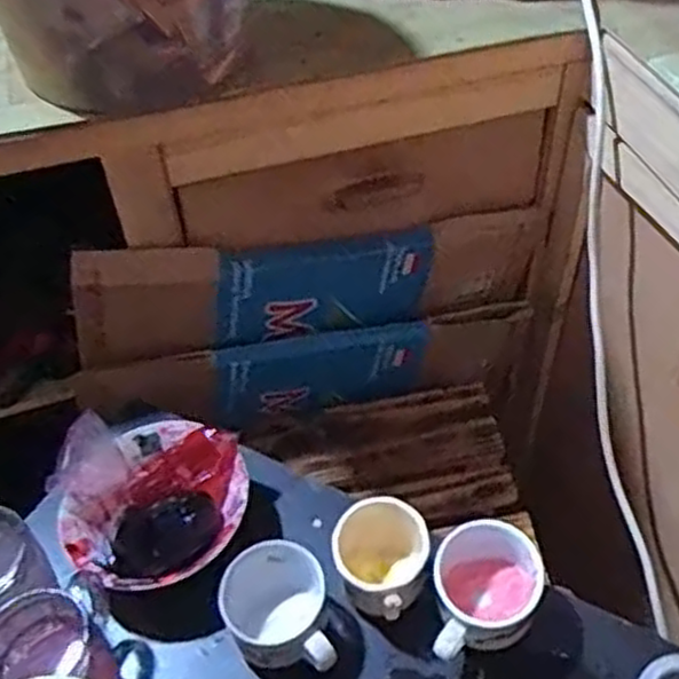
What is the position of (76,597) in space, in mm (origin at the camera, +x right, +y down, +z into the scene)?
(-197, 192, 662)

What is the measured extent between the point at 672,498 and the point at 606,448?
93 millimetres

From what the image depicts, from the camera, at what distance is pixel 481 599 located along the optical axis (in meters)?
0.707

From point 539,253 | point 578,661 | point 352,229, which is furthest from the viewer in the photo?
point 539,253

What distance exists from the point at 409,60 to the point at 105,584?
1.767ft

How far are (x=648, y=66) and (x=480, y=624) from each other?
1.719 ft

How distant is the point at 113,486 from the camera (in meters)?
0.777

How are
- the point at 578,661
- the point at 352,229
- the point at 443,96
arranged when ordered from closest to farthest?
1. the point at 578,661
2. the point at 443,96
3. the point at 352,229

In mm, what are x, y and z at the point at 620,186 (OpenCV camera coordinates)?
(297, -162, 808)

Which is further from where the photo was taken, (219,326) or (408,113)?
(219,326)

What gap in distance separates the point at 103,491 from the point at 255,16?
47.8 cm

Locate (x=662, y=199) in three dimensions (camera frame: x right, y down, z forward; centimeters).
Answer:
(31.9, -13.7, 75.2)

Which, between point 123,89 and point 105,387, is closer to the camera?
point 123,89

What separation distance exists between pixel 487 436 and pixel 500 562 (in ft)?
0.871

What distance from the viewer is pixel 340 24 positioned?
0.772 metres

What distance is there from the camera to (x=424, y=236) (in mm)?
915

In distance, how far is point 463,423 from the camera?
97.2 cm

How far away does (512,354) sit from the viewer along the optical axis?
1.088m

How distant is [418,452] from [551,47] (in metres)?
0.484

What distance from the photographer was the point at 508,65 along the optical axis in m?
0.799

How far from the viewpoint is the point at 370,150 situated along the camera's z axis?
2.669 feet

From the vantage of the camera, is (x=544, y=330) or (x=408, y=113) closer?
(x=408, y=113)

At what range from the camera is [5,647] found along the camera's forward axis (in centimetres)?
63.6
